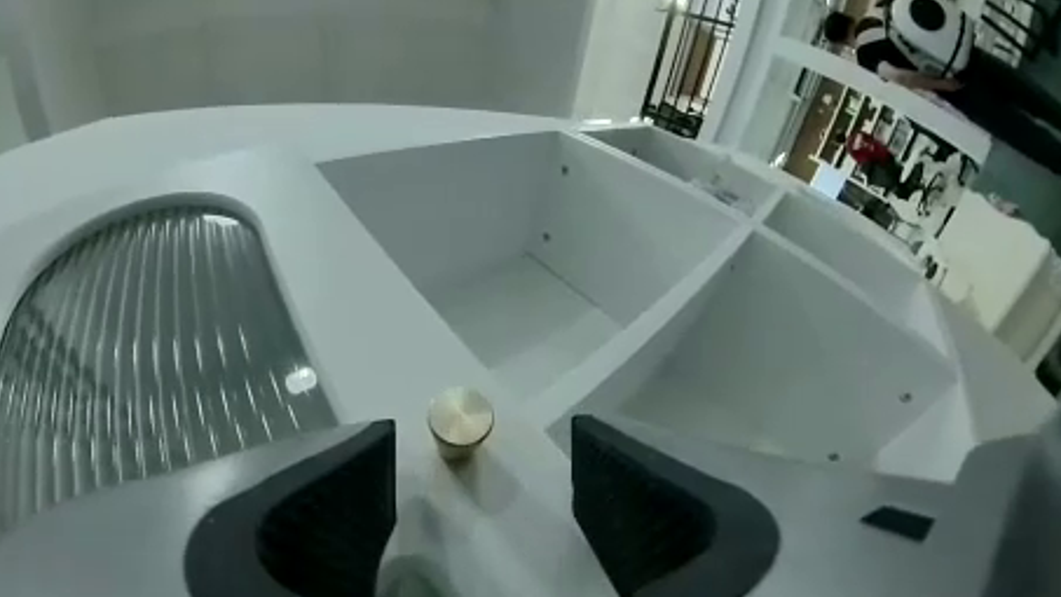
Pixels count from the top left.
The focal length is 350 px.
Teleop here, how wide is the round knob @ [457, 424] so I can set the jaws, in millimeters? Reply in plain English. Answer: Close to 20mm.
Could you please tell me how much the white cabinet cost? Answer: Can't tell from the photo
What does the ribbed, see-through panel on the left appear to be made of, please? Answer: Fluted glass or clear plastic
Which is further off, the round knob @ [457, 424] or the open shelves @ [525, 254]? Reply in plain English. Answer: I'd go with the open shelves.
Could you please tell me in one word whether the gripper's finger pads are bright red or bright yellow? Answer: Black
